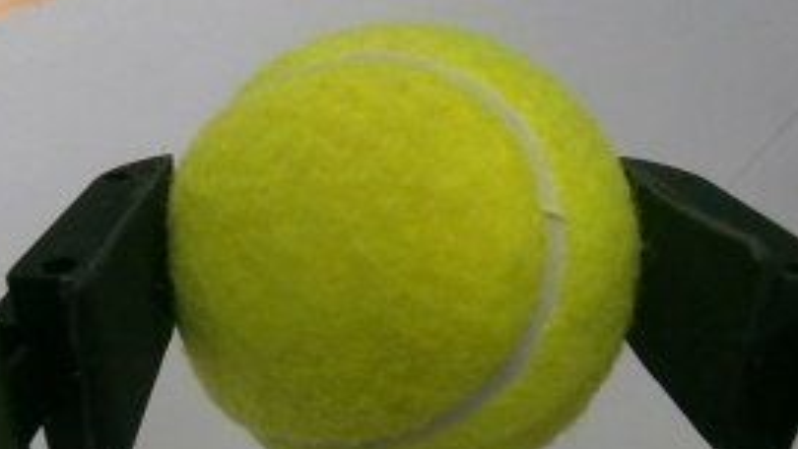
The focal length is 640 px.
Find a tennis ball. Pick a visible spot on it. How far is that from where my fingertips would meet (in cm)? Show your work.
Where the fingertips would meet: pixel (379, 229), depth ≈ 10.8 cm
Tennis ball: pixel (406, 237), depth ≈ 7.9 cm
Forward = object depth - fingertip depth = 7.9 - 10.8 = -2.9 cm
Right of the fingertips ≈ 0.2 cm
Down from the fingertips ≈ 0.2 cm
Straight-line distance = sqrt(forward^2 + right^2 + down^2) = sqrt((-2.9)^2 + 0.2^2 + 0.2^2) = 2.9 cm
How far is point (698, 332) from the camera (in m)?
0.088
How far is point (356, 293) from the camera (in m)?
0.081
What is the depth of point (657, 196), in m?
0.095
